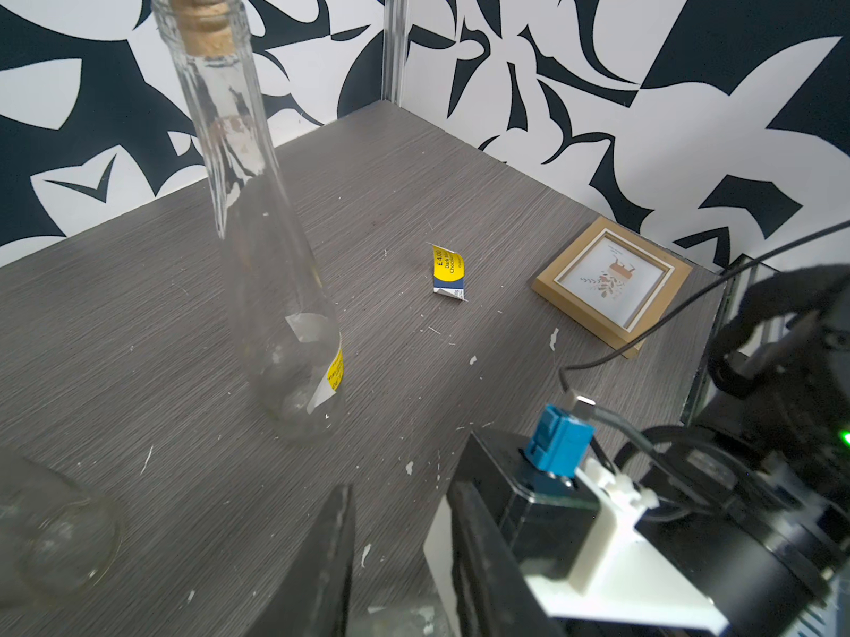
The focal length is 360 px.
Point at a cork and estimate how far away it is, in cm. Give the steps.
Position in the image: (212, 41)
Endpoints: (178, 30), (230, 24)
Size in the image = √((230 - 178)² + (30 - 24)²) = 52 px
Actual size ≈ 1.7 cm
Depth = focal length × actual size / size in the image = 360 × 1.7 / 52 = 11.8 cm
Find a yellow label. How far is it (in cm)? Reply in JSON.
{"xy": [449, 266], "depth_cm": 48.2}
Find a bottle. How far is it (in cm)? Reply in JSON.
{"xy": [286, 333], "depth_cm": 21.5}
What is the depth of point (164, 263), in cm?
46.5
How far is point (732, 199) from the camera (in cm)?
54.3
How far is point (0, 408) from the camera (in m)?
0.34
